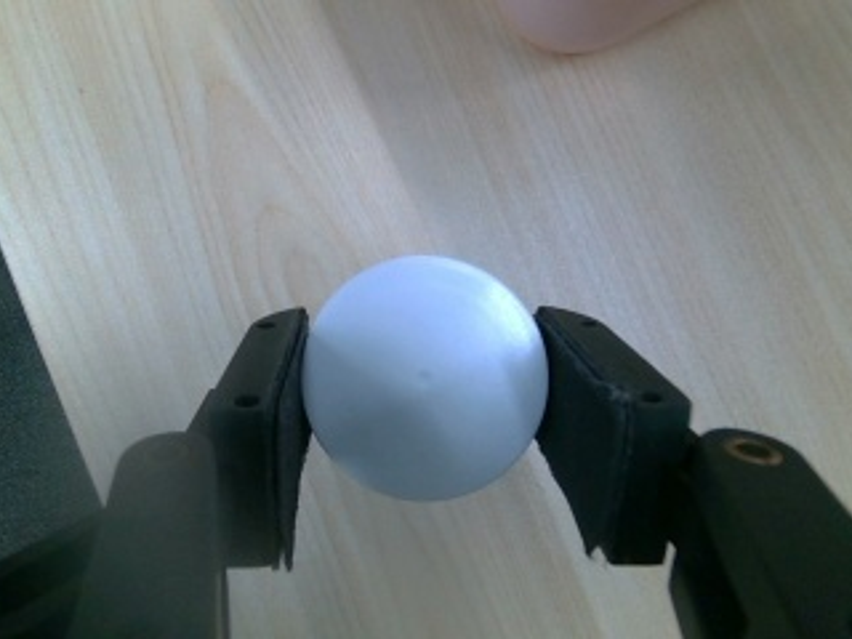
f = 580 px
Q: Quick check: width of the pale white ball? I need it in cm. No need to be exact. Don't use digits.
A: Four centimetres
